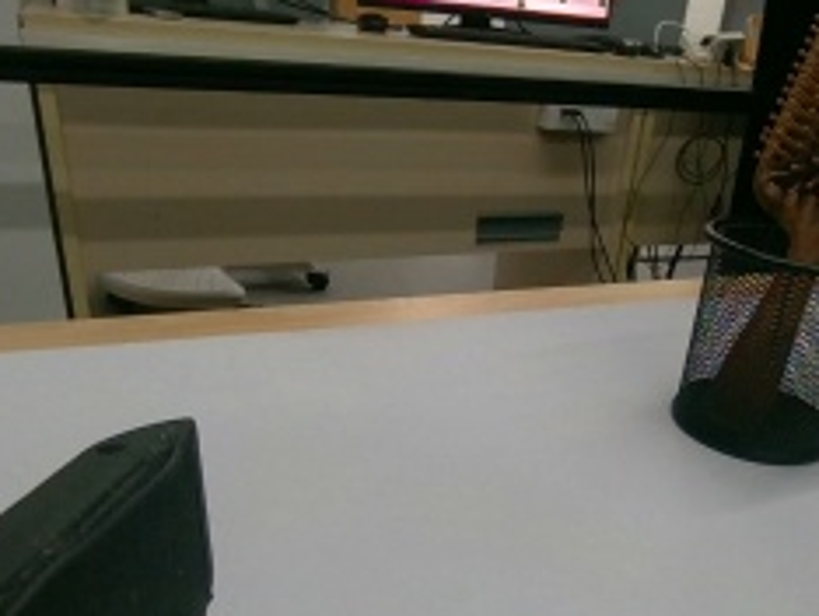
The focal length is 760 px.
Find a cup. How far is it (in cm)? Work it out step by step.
Position in the image: (785, 313)
Endpoints: (755, 461), (801, 263)
Size in pixels = sqrt((801 - 755)^2 + (461 - 263)^2) = 203 px
Real size: about 9.7 cm
Distance from the camera = focal length * real size / size in pixels = 760 * 9.7 / 203 = 36.3 cm
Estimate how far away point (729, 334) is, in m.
0.35
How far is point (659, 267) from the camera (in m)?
1.86
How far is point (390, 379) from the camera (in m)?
0.41
